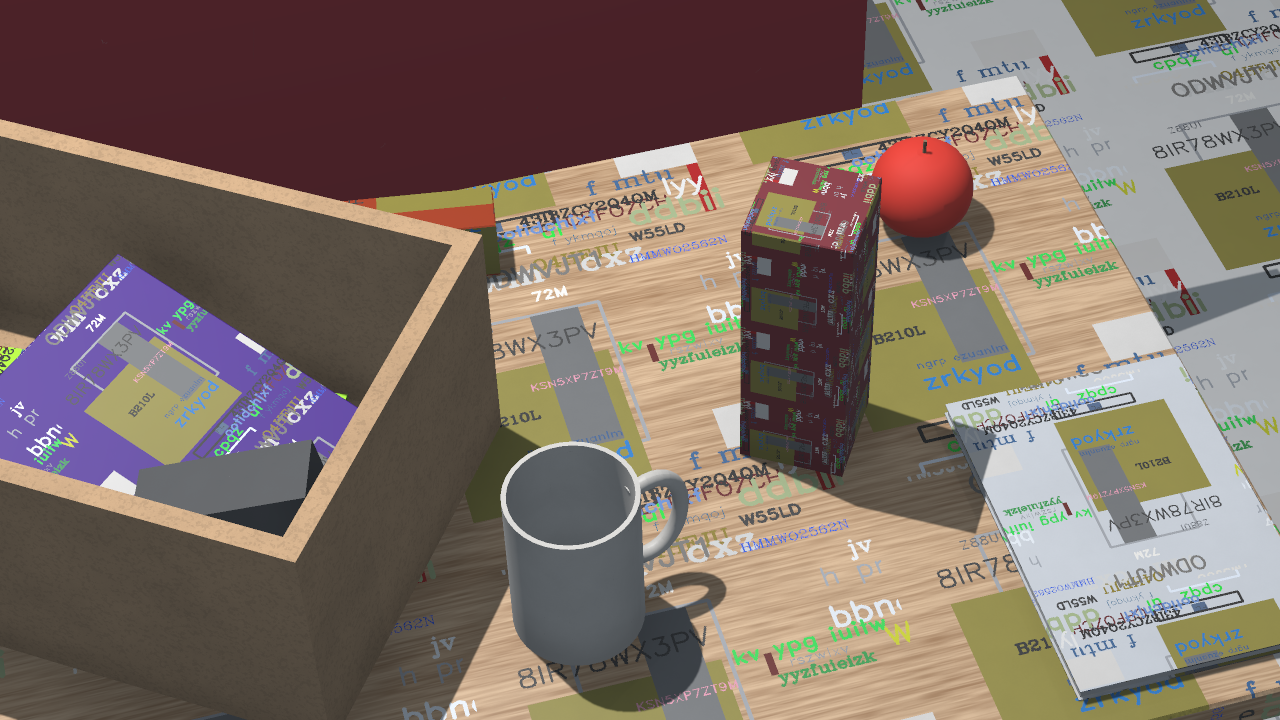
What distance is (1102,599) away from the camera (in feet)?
4.943

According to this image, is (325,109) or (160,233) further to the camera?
(325,109)

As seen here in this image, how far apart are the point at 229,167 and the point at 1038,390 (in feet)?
2.731

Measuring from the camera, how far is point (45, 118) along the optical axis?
207.2 centimetres

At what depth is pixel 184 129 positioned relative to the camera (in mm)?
2119

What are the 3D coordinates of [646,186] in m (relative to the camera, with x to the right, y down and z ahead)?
(0.005, -0.121, 1.772)

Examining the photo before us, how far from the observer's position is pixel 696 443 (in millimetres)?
1610

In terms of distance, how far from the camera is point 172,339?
5.068ft

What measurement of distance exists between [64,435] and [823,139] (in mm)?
594

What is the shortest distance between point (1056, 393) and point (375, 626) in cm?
46.2

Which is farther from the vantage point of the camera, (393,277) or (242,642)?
(393,277)

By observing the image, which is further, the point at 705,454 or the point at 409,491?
the point at 705,454

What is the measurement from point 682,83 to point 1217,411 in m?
0.807

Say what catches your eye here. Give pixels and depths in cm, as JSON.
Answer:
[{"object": "mug", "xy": [587, 580], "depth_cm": 143.7}]

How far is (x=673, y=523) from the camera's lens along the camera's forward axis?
4.949 feet

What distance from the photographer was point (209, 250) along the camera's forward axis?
5.183 feet

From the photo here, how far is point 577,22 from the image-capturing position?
2150 millimetres

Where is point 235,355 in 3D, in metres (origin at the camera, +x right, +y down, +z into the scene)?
(-0.247, -0.003, 1.544)
